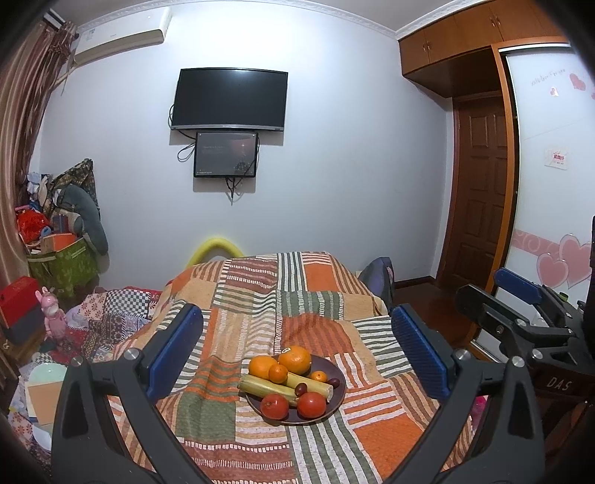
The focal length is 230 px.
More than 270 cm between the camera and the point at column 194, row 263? no
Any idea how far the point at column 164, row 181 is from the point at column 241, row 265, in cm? That's roughly 94.1 cm.
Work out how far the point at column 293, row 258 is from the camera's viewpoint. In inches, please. Approximately 36.9 in.
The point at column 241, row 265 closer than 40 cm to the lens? no
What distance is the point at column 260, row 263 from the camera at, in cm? About 85.1 cm from the camera.
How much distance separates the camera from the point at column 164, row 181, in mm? It's roughly 1275 mm from the lens.
